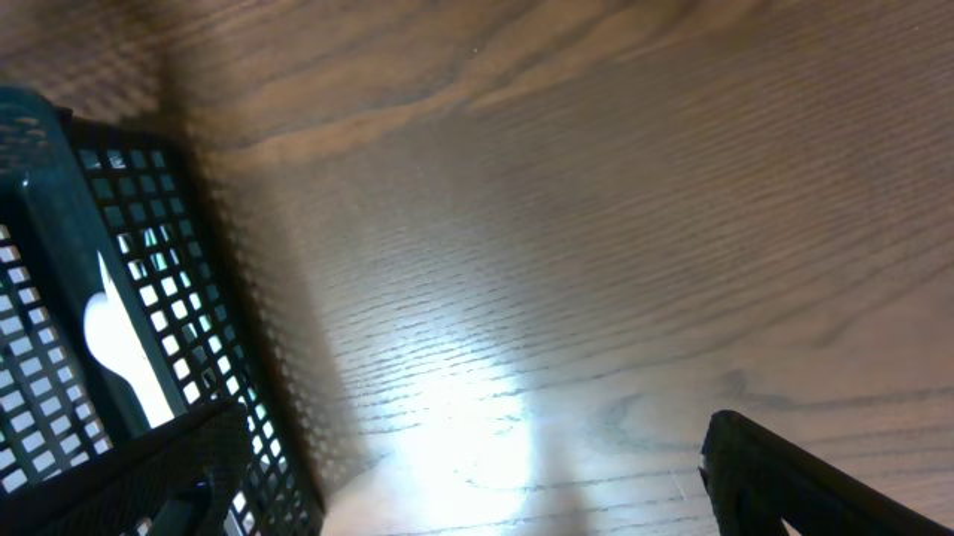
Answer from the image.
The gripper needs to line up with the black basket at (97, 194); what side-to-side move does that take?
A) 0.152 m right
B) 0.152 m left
B) 0.152 m left

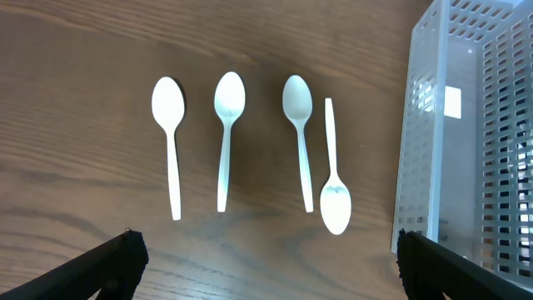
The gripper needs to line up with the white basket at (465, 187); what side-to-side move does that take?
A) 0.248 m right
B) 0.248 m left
A) 0.248 m right

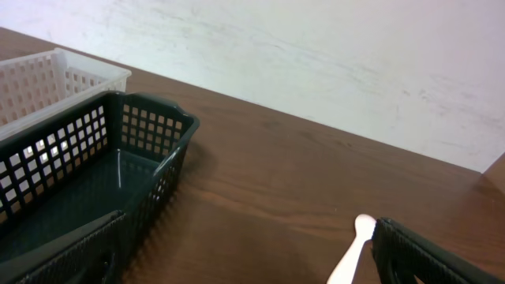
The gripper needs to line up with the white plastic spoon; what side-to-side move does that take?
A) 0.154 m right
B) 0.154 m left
A) 0.154 m right

